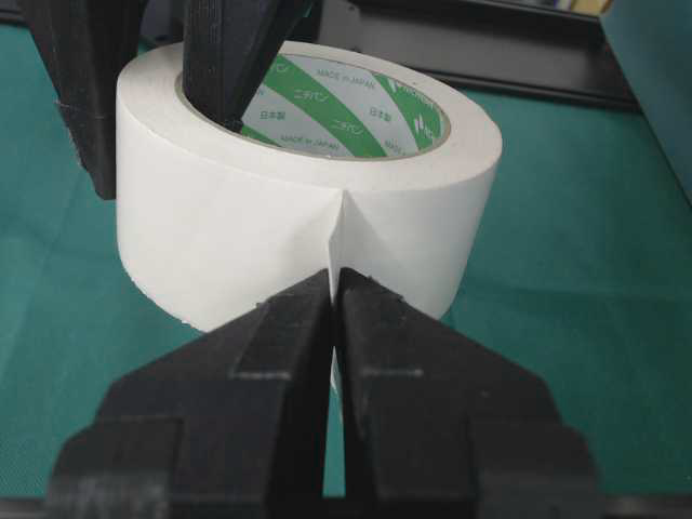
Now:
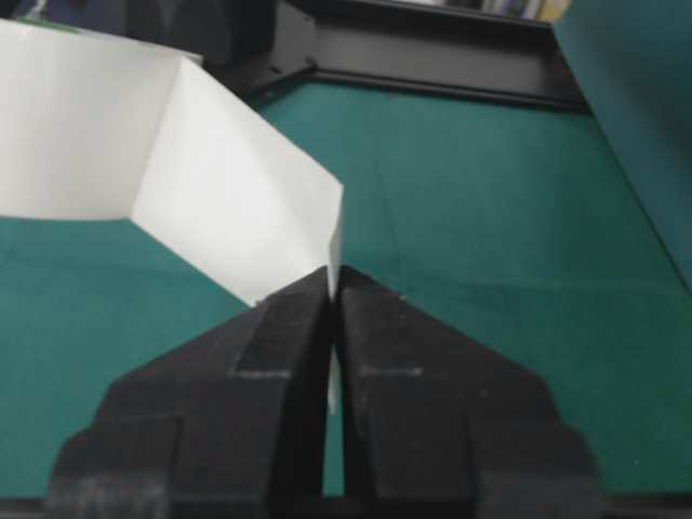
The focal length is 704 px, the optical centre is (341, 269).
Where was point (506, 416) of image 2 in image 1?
on the gripper
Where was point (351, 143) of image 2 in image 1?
hidden
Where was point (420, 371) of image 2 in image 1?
on the gripper
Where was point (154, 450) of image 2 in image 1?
on the gripper
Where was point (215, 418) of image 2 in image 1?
on the gripper
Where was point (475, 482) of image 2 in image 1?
on the gripper
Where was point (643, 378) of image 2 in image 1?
out of view
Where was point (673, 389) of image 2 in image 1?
out of view
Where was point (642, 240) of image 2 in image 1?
out of view
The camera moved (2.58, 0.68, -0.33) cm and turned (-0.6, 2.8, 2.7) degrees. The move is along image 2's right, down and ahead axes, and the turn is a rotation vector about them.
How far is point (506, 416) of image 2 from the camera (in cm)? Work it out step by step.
In image 1: it moves with the camera, so can't triangulate
Depth ≈ 7.5 cm
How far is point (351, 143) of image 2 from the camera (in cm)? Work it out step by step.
In image 1: hidden, so can't triangulate
Depth ≈ 43.8 cm
